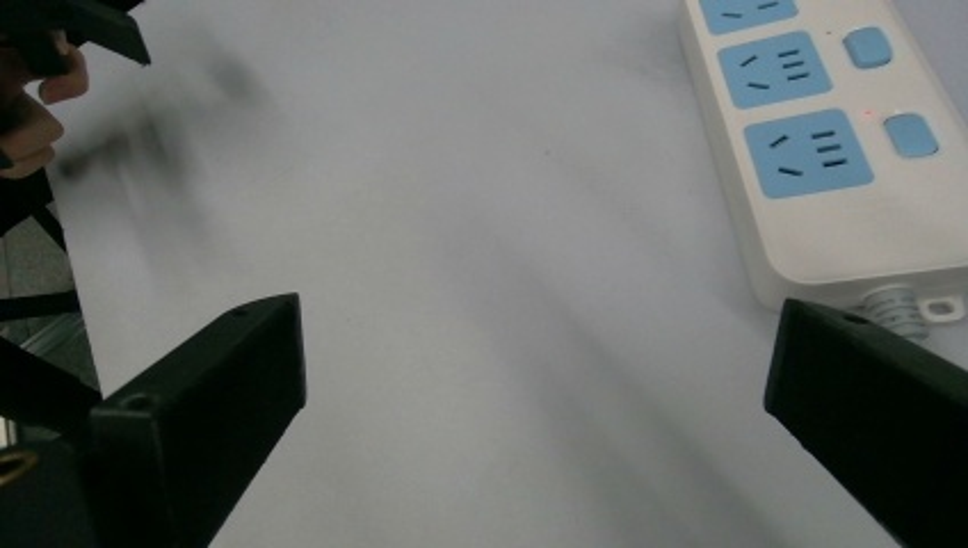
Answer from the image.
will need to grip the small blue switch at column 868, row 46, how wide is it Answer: 1.4 cm wide.
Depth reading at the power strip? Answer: 17.4 cm or so.
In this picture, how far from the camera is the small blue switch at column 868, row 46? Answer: That's 18.4 cm.
